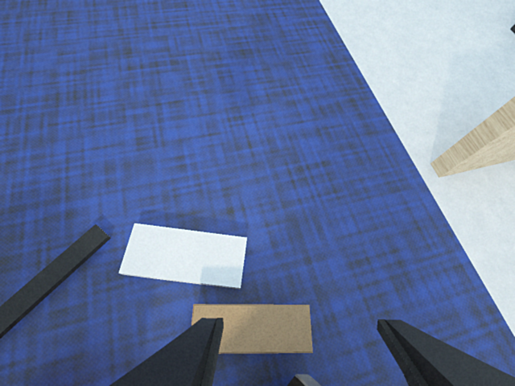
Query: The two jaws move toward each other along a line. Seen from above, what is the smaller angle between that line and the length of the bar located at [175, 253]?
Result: 6 deg
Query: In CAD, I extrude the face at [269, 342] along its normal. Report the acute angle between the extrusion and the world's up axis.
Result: 0 deg
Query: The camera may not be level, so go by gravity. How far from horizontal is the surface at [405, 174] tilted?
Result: 0 deg
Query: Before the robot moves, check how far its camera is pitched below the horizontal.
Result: 65 deg
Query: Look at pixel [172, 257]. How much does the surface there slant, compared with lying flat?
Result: 0 deg
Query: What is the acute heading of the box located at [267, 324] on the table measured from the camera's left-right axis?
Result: 0 deg
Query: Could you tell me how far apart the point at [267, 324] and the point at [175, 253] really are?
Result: 7.5 cm
